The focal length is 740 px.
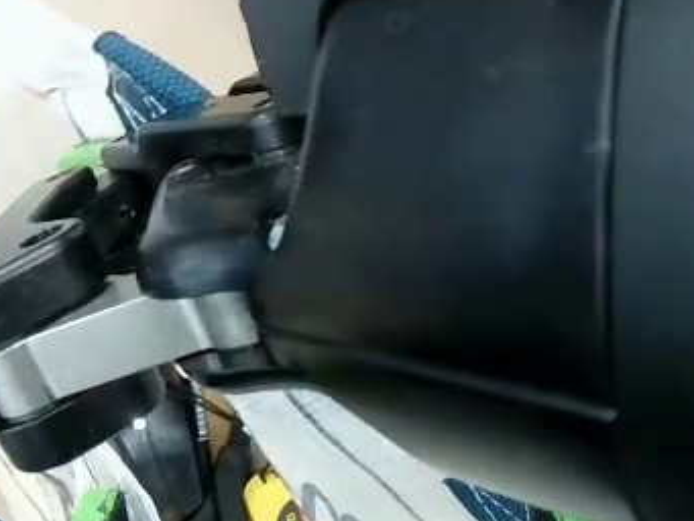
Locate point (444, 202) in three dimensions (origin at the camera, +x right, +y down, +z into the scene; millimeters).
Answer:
(8, -5, 62)

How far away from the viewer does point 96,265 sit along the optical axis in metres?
0.096

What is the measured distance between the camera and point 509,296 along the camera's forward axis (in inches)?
2.36

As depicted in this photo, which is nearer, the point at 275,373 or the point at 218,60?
the point at 275,373

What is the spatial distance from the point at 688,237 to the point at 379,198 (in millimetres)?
27

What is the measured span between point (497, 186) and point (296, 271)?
0.95 inches

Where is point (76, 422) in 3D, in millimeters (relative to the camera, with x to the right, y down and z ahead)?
(-37, 22, 95)

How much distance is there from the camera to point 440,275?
6.4 centimetres

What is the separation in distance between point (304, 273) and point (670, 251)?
3.6 centimetres

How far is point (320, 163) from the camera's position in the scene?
7.0 centimetres

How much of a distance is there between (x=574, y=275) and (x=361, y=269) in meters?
0.021

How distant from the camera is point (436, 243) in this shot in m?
0.063

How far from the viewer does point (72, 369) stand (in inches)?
3.61

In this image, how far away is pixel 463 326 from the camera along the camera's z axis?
64mm

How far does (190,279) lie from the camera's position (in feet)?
0.285

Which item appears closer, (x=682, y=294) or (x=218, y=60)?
(x=682, y=294)

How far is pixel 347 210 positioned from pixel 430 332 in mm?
14

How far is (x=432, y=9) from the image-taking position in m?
0.063

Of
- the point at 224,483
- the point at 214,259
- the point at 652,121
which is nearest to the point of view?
the point at 652,121

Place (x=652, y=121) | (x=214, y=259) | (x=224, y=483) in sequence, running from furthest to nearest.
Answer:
(x=224, y=483) → (x=214, y=259) → (x=652, y=121)

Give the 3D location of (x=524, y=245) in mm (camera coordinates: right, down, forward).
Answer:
(14, -1, 59)

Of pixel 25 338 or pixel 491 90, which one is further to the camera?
pixel 25 338
